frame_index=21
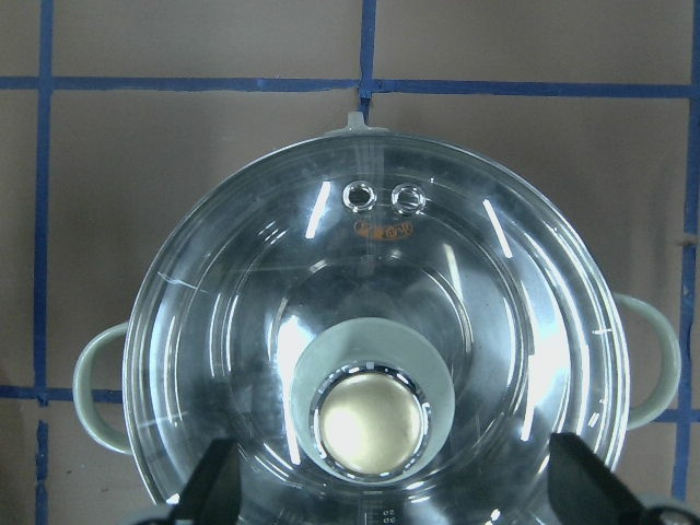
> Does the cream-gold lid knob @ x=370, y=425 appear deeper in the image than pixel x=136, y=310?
No.
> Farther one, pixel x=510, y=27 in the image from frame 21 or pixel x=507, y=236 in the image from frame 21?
Pixel x=510, y=27 in the image from frame 21.
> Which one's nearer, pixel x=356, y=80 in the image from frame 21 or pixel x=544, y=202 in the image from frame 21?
Pixel x=544, y=202 in the image from frame 21.
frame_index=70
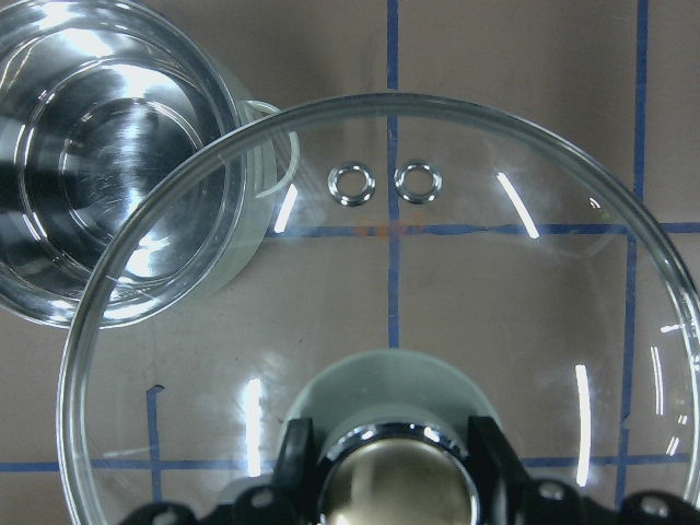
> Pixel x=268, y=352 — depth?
50.2 cm.
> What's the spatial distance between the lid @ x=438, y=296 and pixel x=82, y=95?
36.8 cm.
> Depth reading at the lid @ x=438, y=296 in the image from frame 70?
49.7 cm.
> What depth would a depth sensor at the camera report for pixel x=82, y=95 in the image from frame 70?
43.5 cm.
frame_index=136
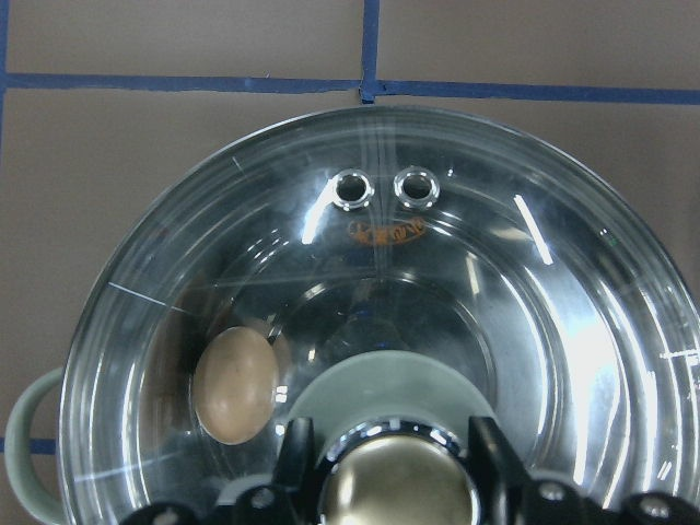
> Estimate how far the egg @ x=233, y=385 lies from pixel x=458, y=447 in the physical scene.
14.1 cm.
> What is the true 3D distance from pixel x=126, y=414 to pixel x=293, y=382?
8.9 cm.
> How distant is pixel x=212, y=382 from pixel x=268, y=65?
20.4 cm.
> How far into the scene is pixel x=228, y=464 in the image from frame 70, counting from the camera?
51.0 cm.
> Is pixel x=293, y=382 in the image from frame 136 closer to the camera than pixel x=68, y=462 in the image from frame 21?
Yes.
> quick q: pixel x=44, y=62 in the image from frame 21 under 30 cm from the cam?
No.
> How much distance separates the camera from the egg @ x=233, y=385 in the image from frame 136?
24.4 cm.
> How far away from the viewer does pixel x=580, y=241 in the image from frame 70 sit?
48.8 cm.
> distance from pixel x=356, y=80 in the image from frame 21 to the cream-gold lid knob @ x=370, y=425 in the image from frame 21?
26.8 cm.
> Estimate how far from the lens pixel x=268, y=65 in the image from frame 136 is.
32.7 cm.
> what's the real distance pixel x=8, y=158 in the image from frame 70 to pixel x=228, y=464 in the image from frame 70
34.6 cm.
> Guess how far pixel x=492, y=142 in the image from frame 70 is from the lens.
19.0 cm.
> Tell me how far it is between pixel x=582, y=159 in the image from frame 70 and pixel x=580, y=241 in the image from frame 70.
33.8 cm.
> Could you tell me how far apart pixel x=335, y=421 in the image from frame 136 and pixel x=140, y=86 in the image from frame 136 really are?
27.6 cm.
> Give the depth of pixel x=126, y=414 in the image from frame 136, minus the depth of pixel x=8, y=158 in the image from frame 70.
-21.6 cm.
